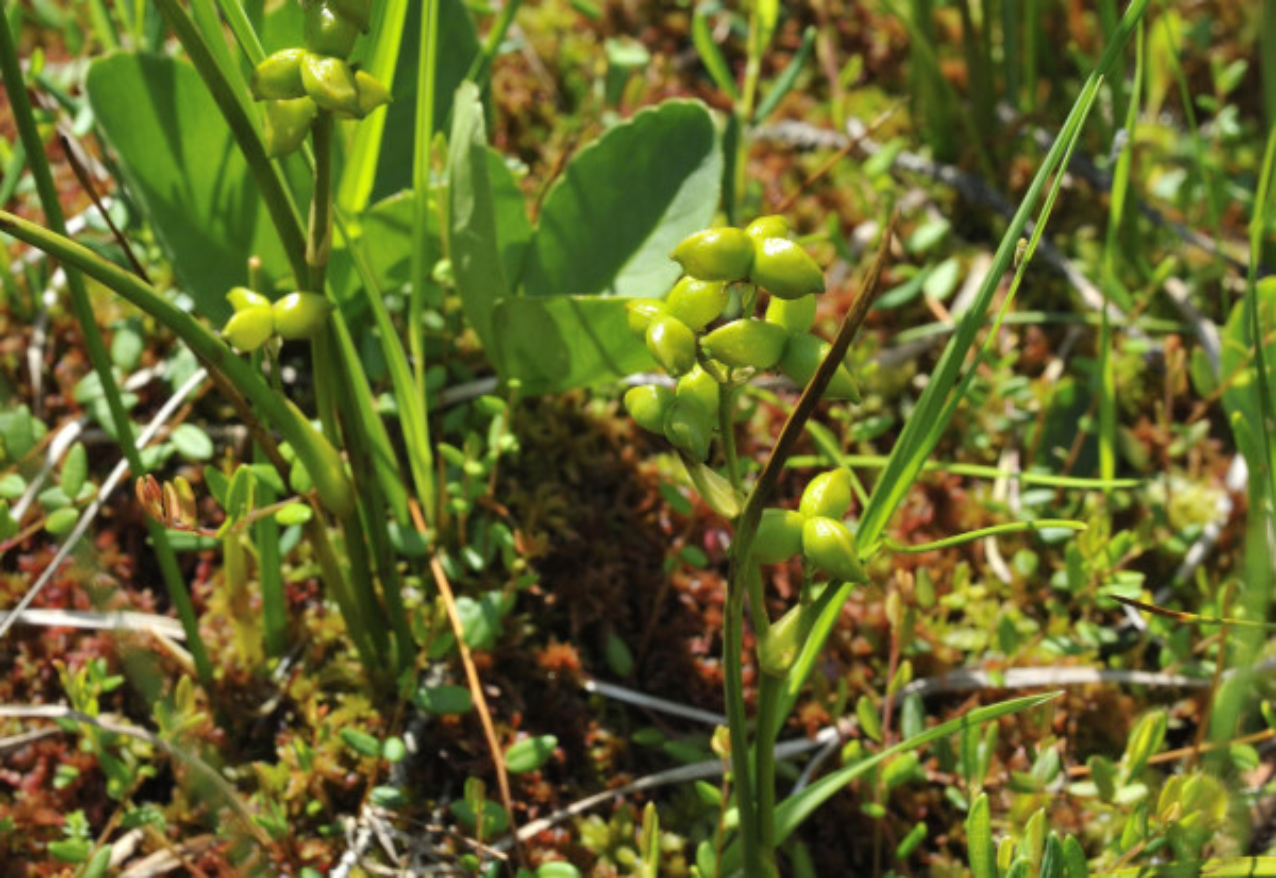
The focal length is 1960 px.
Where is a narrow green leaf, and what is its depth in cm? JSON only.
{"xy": [855, 770], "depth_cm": 18.8}
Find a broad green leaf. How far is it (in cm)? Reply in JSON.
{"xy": [475, 220], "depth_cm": 21.4}
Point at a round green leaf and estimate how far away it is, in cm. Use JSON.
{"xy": [628, 205], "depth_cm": 23.2}
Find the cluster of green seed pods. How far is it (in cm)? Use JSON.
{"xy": [728, 339], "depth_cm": 15.4}
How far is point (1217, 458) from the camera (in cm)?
25.7
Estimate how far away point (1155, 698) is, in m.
0.24
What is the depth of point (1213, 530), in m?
0.24
